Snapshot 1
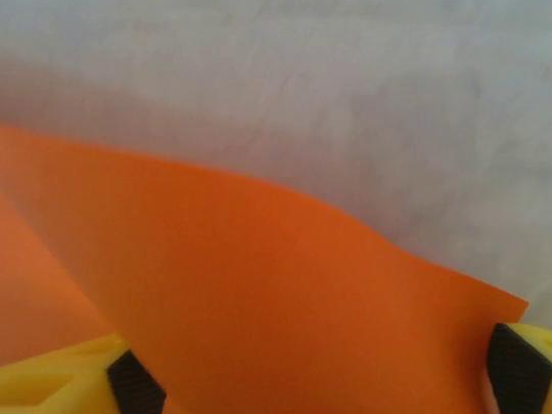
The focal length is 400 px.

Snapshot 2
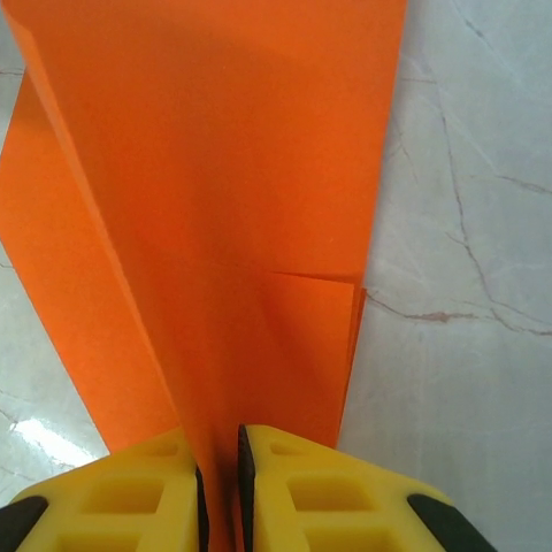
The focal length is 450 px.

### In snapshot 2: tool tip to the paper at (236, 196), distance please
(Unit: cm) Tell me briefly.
My estimate: 5.3 cm.

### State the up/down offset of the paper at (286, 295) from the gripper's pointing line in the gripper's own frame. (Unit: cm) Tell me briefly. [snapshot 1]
1.4 cm up in the tool frame.

